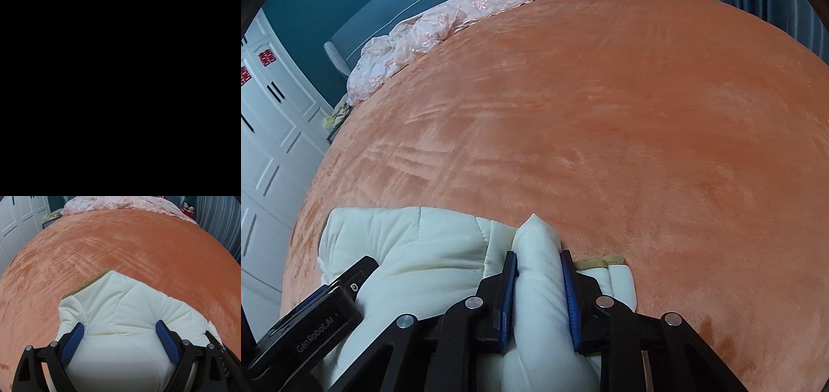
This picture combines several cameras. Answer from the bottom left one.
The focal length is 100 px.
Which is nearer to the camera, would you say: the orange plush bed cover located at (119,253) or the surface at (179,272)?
The surface at (179,272)

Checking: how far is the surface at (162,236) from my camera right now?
~0.347 m

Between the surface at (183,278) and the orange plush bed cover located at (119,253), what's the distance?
~0.181 m

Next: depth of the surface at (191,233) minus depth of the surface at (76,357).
~0.387 m

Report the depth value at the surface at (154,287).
~0.196 m

